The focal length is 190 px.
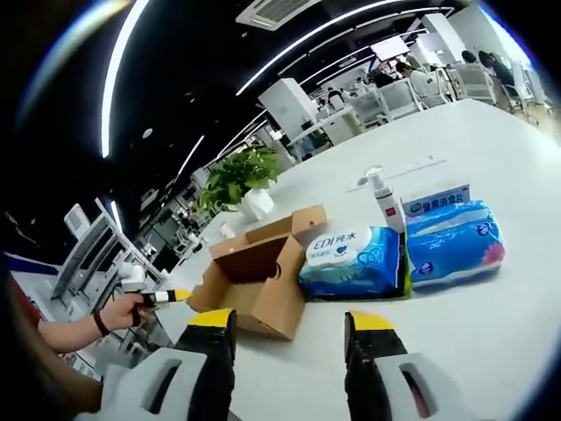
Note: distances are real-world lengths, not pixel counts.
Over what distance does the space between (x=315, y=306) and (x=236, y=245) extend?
0.361 metres

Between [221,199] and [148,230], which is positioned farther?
[148,230]

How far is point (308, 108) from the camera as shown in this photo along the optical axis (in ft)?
15.318

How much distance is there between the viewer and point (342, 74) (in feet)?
14.675

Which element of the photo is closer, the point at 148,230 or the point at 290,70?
the point at 290,70

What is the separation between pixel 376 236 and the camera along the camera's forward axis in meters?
0.226

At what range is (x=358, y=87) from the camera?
4222mm

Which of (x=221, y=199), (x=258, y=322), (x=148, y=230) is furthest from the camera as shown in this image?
(x=148, y=230)

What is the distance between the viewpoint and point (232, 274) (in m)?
0.495

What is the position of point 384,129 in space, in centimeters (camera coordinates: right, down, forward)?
(46.3, -47.6, 73.5)

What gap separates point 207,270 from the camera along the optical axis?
0.460 metres

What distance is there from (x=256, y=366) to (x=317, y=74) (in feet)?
23.197

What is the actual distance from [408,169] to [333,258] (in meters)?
0.338

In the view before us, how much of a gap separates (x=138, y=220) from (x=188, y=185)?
2.112 m

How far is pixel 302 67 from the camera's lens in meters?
4.189

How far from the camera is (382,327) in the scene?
0.078 meters

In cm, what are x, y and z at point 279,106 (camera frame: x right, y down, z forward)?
(-32.1, -355.8, 467.7)

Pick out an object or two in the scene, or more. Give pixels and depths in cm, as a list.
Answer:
- soft blue wipes pack [351, 259]: 21.7 cm
- small carton [436, 196]: 19.9 cm
- pump bottle [381, 191]: 23.8 cm
